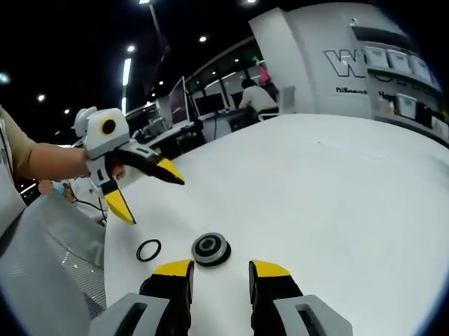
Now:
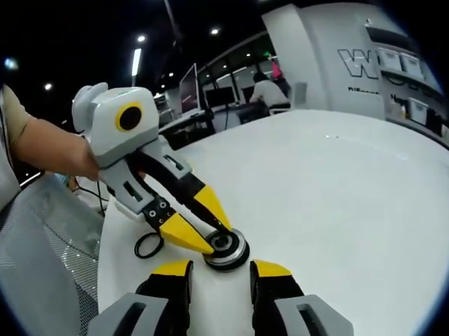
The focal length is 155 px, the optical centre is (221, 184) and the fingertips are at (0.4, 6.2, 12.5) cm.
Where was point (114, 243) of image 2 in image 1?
[117, 249]
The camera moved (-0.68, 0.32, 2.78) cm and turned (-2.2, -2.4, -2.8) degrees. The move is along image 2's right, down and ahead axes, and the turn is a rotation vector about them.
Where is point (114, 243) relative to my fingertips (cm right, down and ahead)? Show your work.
In image 1: (117, 249)
Lens distortion: too large to triangulate
Depth by eye ~ 19.1 cm
Right of the camera ~ -17.1 cm
Down from the camera ~ 9.5 cm
From the fingertips = (right, down, depth) - fingertips = (-17.1, 9.5, 19.1) - (0.4, 6.2, 12.5) = (-17.5, 3.3, 6.6) cm
Is that point where the fingertips would close? no
